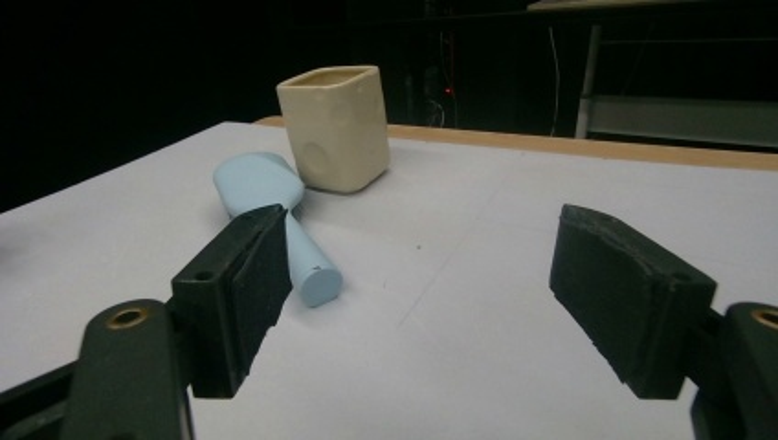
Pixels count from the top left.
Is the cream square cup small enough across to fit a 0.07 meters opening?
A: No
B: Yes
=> A
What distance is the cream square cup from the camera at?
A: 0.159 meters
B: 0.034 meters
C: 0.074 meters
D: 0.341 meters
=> D
